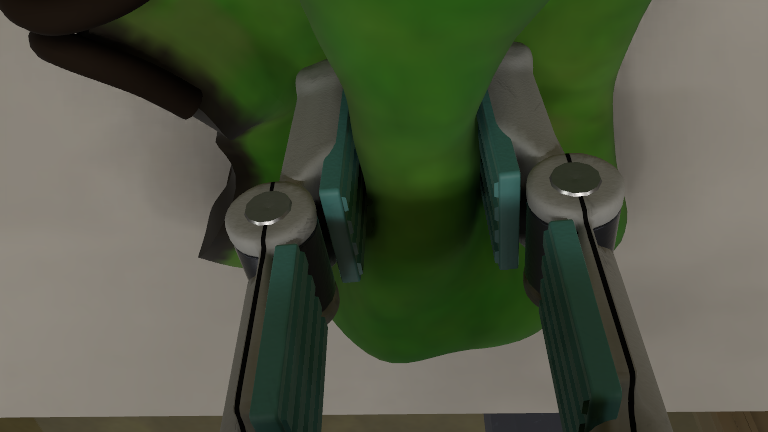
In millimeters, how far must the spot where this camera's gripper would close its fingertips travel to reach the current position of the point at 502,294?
39

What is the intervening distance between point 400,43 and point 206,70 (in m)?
0.046

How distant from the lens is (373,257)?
12.9 centimetres

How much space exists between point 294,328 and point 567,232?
0.042 meters

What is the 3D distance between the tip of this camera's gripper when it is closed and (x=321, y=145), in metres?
0.027

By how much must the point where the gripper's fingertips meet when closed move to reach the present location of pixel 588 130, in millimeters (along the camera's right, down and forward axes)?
(40, -3, 12)

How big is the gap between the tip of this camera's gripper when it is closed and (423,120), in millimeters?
34

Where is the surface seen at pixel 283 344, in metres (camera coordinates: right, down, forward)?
(-0.013, 0.017, 0.086)

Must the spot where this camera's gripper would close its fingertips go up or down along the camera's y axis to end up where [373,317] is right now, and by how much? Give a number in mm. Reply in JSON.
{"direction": "down", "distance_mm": 39}

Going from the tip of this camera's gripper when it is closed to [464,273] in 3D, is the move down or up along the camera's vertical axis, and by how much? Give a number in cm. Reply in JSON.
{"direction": "down", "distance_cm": 2.9}

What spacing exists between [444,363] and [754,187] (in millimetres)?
123

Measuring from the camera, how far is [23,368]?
9.94 inches

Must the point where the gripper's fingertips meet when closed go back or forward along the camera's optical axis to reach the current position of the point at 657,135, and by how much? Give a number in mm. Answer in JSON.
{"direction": "forward", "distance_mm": 36}

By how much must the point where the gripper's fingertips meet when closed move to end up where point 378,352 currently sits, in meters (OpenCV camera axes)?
(-0.009, 0.049, 0.016)

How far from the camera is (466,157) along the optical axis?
0.381 ft

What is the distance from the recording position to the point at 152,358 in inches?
9.71

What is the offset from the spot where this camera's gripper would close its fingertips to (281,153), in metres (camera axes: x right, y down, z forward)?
(-0.031, 0.002, 0.016)

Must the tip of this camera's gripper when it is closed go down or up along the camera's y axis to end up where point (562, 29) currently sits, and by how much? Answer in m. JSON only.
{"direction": "up", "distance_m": 0.021}

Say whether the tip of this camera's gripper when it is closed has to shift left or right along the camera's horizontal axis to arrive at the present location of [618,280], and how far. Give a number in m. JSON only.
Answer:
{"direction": "right", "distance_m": 0.028}

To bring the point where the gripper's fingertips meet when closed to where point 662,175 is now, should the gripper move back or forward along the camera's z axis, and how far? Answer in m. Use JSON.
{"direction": "forward", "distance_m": 0.046}
